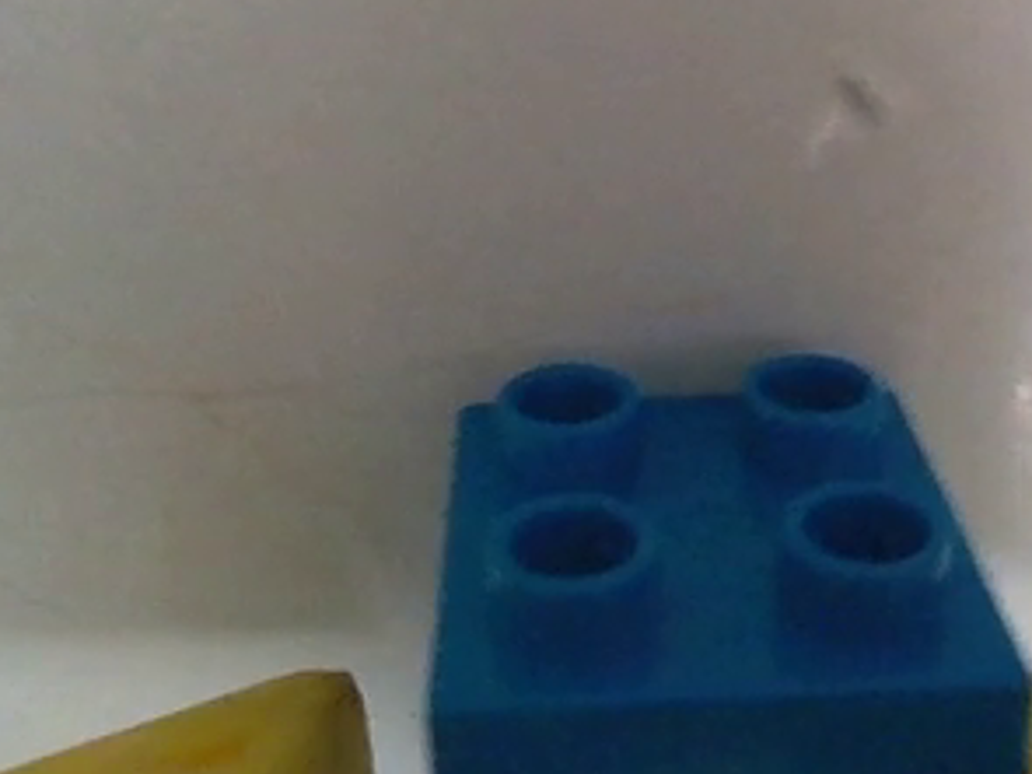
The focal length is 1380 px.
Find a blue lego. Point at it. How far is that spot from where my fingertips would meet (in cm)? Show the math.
Where the fingertips would meet: at (654, 741), depth: about 9.4 cm
Blue lego: at (725, 684), depth: about 6.9 cm
Ahead = object depth - fingertip depth = 6.9 - 9.4 = -2.5 cm
Right of the fingertips: about 0.3 cm
Down from the fingertips: about -1.2 cm
Straight-line distance = sqrt(ahead^2 + right^2 + down^2) = sqrt((-2.5)^2 + 0.3^2 + (-1.2)^2) = 2.8 cm
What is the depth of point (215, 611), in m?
0.102
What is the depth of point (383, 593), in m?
0.102
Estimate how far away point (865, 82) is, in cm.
9.0
